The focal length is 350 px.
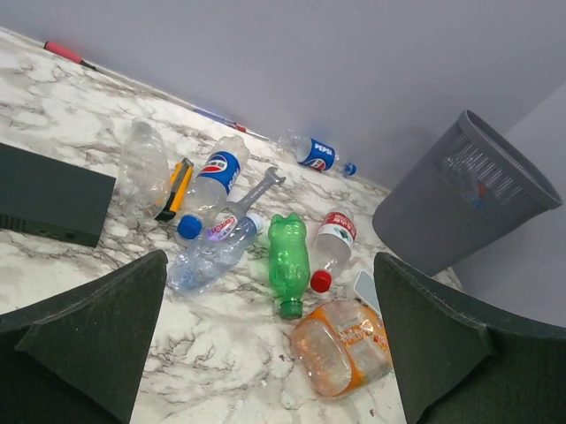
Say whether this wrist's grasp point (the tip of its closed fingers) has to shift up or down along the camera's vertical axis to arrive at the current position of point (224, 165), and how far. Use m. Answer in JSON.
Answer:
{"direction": "up", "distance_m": 0.100}

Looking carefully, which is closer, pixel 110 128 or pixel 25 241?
pixel 25 241

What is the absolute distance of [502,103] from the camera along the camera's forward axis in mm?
855

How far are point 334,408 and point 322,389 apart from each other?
0.040 meters

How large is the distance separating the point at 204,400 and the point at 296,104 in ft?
2.019

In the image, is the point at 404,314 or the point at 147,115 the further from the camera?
the point at 147,115

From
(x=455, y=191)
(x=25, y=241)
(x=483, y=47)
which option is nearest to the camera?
(x=25, y=241)

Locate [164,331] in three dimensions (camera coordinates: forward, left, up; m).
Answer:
(0.390, 0.137, -0.131)

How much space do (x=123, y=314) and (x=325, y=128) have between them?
77.6cm

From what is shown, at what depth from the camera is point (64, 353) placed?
0.263 feet

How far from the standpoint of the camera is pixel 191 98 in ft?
2.386

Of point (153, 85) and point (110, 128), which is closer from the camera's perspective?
point (110, 128)

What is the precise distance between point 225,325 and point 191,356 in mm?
61

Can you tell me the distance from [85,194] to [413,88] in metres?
0.703

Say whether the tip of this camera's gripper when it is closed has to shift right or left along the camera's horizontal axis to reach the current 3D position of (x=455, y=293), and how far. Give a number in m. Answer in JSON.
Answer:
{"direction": "right", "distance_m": 0.055}

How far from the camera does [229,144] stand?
0.601 metres

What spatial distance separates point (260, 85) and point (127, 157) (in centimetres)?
35.4

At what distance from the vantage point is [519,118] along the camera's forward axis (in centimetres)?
89.8

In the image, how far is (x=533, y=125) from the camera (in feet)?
2.862

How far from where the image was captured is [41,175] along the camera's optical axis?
1.308 feet

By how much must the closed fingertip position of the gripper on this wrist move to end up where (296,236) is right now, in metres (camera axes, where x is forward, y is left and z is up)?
(0.384, -0.023, -0.012)

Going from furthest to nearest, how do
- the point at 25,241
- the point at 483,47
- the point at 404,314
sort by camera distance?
the point at 483,47, the point at 25,241, the point at 404,314

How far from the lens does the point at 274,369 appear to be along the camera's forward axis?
1.427ft

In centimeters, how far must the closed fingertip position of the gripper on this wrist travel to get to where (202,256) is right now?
33.0

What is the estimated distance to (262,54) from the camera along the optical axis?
2.239ft

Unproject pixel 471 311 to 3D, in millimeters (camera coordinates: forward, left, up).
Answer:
(84, -45, -23)

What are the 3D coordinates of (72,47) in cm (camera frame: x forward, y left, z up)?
(61.9, 38.7, 30.6)
